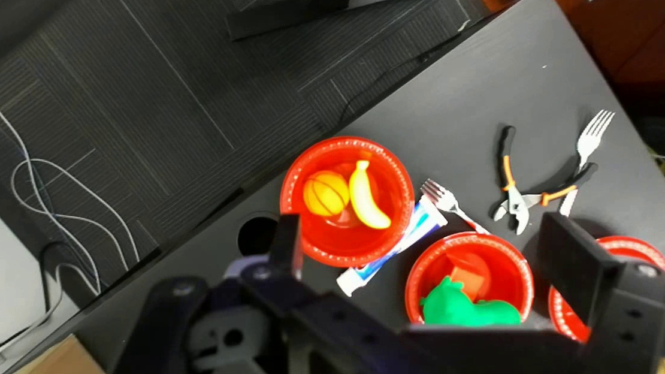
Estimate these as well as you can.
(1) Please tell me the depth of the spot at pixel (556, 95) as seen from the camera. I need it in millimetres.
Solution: 611
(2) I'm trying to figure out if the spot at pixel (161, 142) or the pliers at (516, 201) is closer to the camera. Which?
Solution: pliers at (516, 201)
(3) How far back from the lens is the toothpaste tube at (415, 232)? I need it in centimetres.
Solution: 62.5
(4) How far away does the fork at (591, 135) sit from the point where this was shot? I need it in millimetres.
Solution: 621
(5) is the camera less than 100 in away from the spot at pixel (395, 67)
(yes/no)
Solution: Yes.
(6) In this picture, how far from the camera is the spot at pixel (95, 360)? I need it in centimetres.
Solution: 66.4
